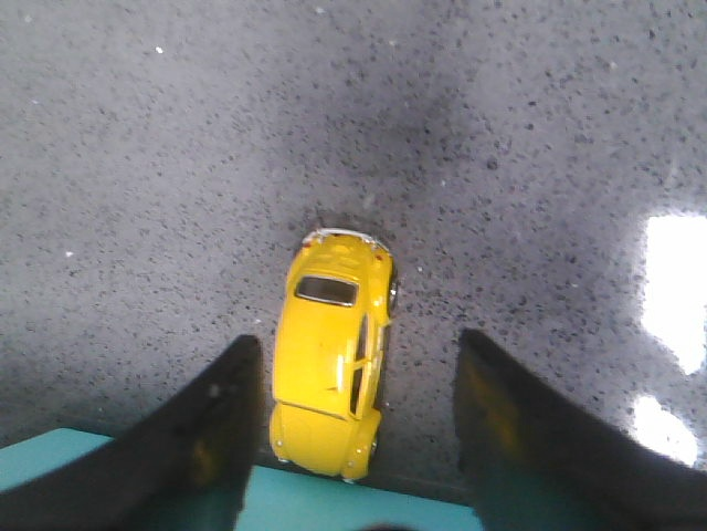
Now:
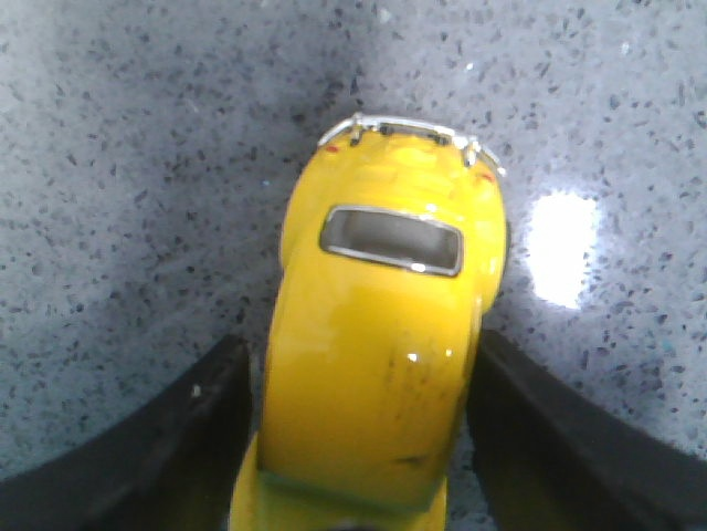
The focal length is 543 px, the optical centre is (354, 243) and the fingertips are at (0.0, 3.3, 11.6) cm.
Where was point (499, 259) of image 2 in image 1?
[385, 296]
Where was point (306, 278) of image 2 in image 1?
[289, 310]
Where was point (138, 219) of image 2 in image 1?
[222, 283]
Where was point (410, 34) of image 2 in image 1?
[340, 184]
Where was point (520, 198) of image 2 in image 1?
[402, 262]
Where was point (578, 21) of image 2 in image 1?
[419, 171]
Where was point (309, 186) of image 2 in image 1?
[296, 265]
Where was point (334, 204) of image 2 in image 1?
[303, 273]
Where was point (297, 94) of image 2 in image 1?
[291, 216]
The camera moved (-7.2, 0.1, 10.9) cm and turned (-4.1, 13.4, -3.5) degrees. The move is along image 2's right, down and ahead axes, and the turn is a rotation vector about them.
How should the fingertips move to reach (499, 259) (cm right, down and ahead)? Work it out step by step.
Same point in image 1: (385, 296)
Lens distortion: small
Without the rotation = (385, 296) rotated by (4.1, -13.4, 3.5) degrees = (255, 255)
Disparity in x = 255 - 499 = -244 px
Pixels from centre = 255 - 354 = -99 px
Depth = (focal length * move right - pixels from centre * move ahead) / disparity = (543 * (-7.2) - (-99) * 10.9) / (-244) = (-3909.6 - (-1079.1)) / (-244) = -2830.5 / (-244) = 11.6 cm
Right of the camera = (x - centre x) * depth / focal length = (499 - 354) * 11.6 / 543 = 3.1 cm
Down from the camera = (y - centre y) * depth / focal length = (259 - 243) * 11.6 / 543 = 0.3 cm
From the fingertips = (right, down, depth) - fingertips = (3.1, 0.3, 11.6) - (0.0, 3.3, 11.6) = (3.1, -3.0, 0.0) cm
Between the fingers? no
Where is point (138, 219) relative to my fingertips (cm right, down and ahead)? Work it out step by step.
Same point in image 1: (222, 283)
Lens distortion: small
Without the rotation = (222, 283) rotated by (4.1, -13.4, 3.5) degrees = (76, 233)
Disparity in x = 76 - 138 = -62 px
Pixels from centre = 76 - 354 = -278 px
Depth = (focal length * move right - pixels from centre * move ahead) / disparity = (543 * (-7.2) - (-278) * 10.9) / (-62) = (-3909.6 - (-3030.2)) / (-62) = -879.4 / (-62) = 14.2 cm
Right of the camera = (x - centre x) * depth / focal length = (138 - 354) * 14.2 / 543 = -5.6 cm
Down from the camera = (y - centre y) * depth / focal length = (219 - 243) * 14.2 / 543 = -0.6 cm
From the fingertips = (right, down, depth) - fingertips = (-5.6, -0.6, 14.2) - (0.0, 3.3, 11.6) = (-5.6, -3.9, 2.6) cm
Between the fingers? no
